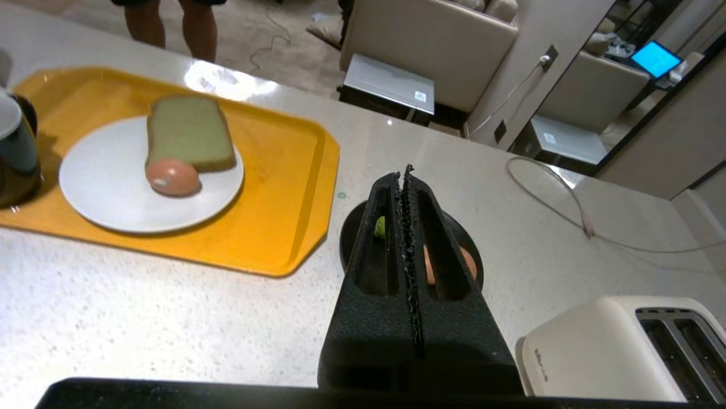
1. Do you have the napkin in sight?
No
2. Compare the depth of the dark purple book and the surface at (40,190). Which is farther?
This image doesn't seem to have a dark purple book in it.
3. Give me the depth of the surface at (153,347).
~35.8 centimeters
